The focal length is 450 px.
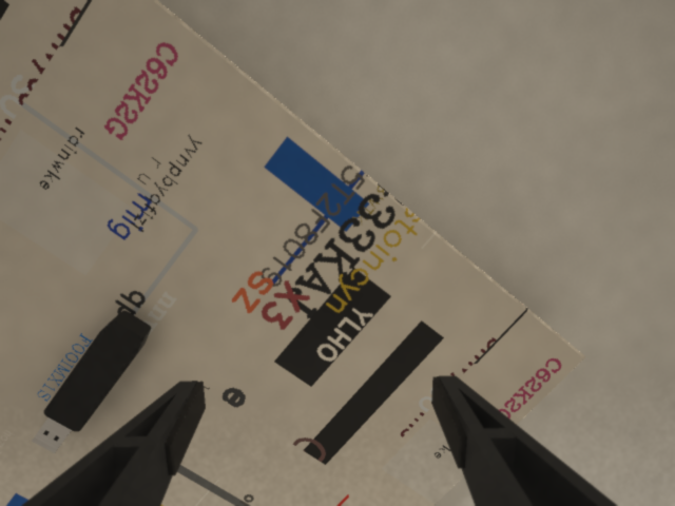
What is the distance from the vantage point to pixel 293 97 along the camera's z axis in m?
0.153

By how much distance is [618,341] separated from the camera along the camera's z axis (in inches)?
7.31

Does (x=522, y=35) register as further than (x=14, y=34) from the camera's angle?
Yes

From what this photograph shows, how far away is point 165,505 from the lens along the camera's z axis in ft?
0.535

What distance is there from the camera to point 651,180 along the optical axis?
168 millimetres

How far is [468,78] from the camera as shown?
154 millimetres

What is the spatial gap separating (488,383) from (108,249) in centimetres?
13.3

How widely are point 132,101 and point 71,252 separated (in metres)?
0.049

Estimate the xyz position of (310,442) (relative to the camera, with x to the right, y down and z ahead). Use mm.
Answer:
(-10, 67, 159)

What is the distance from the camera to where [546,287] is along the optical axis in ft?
0.582

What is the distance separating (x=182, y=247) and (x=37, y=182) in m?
0.044

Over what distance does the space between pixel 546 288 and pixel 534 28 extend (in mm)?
95

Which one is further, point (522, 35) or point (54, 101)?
point (522, 35)

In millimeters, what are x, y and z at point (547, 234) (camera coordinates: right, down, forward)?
(81, -7, 171)

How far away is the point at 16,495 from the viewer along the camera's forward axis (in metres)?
0.158

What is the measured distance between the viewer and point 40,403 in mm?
149
